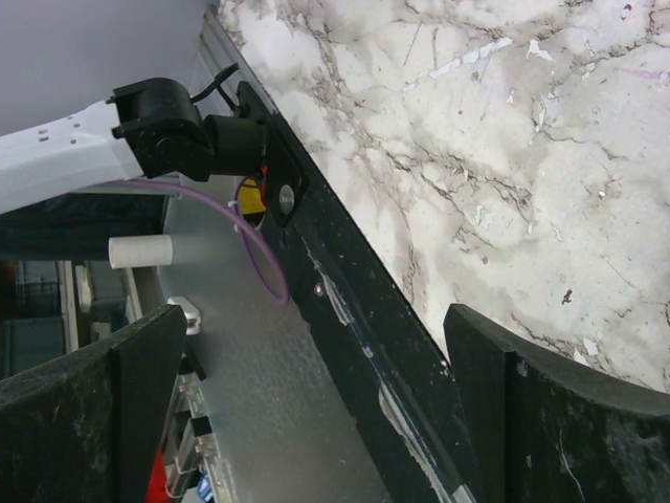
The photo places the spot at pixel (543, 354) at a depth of ninety-eight millimetres.
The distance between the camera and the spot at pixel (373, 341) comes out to three hundred sixty-six millimetres.
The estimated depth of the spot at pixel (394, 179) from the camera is three hundred thirty-seven millimetres.
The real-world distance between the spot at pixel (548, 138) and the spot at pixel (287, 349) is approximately three hundred forty-three millimetres.
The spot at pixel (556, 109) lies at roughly two hundred thirty-one millimetres from the camera.
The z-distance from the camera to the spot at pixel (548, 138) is two hundred thirty-six millimetres.
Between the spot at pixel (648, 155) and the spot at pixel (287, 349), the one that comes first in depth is the spot at pixel (648, 155).
